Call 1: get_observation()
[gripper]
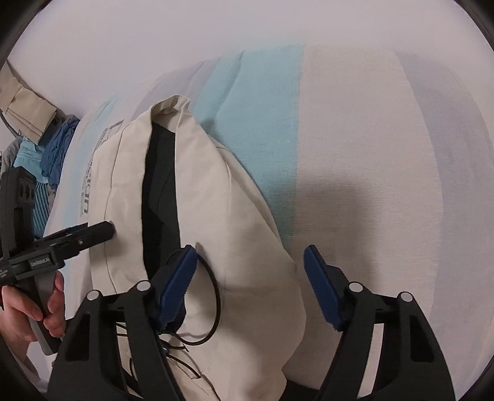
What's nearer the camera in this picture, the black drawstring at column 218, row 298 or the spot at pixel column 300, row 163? black drawstring at column 218, row 298
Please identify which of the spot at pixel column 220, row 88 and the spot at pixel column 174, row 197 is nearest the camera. spot at pixel column 174, row 197
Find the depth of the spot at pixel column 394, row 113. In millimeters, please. 146
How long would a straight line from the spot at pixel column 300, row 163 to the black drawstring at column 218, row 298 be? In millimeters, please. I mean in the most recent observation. 131
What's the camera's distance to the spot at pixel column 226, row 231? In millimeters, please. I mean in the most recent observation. 116
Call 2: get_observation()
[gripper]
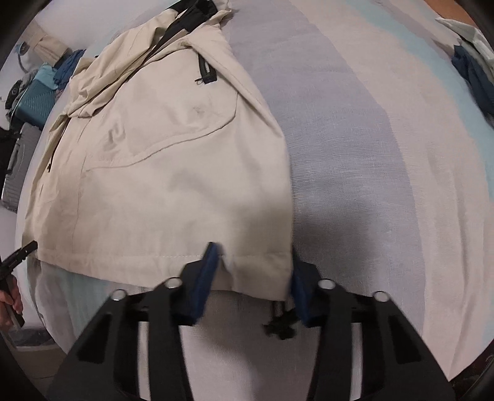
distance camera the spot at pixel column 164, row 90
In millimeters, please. 190
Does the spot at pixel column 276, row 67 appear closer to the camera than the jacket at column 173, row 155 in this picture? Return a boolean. false
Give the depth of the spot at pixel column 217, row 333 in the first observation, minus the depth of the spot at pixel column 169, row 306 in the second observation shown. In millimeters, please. 42
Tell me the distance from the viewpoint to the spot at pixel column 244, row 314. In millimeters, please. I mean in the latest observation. 112
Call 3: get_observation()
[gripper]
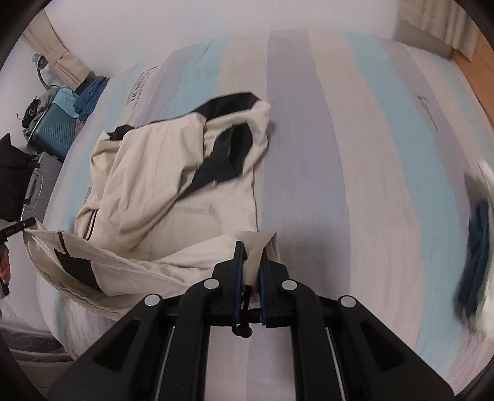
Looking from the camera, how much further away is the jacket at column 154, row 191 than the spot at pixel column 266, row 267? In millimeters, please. 222
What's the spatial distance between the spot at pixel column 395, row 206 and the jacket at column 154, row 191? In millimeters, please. 427
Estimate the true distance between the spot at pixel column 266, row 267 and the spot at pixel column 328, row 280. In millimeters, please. 196
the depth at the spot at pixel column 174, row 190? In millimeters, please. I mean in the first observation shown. 150
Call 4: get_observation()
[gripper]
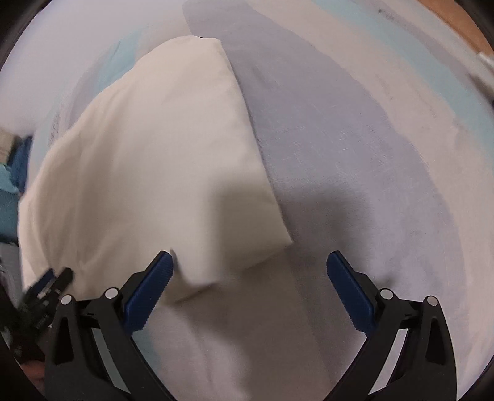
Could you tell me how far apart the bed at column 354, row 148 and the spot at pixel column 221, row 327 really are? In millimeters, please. 158
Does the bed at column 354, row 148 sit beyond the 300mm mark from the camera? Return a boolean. false
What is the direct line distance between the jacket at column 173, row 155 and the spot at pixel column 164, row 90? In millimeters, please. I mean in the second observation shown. 119
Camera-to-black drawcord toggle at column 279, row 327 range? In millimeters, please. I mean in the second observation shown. 100
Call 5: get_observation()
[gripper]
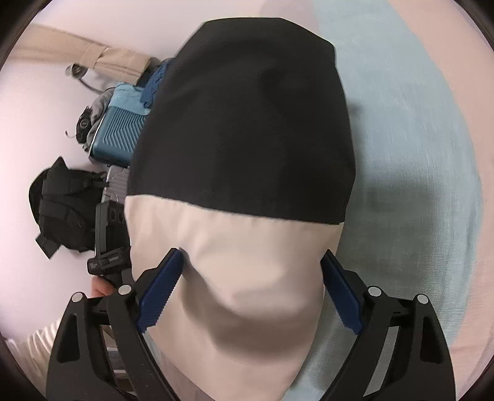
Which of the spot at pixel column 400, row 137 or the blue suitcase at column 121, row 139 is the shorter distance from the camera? spot at pixel column 400, row 137
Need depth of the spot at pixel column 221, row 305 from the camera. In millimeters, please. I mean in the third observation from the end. 70
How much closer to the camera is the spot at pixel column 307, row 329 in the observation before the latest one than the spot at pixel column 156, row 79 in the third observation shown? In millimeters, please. 444
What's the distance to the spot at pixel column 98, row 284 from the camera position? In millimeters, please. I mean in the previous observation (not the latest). 124
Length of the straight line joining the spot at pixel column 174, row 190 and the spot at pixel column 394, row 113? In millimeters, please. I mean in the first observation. 240
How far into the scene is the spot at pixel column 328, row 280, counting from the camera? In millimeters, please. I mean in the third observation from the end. 241
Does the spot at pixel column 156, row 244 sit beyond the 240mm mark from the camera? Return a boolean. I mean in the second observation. false
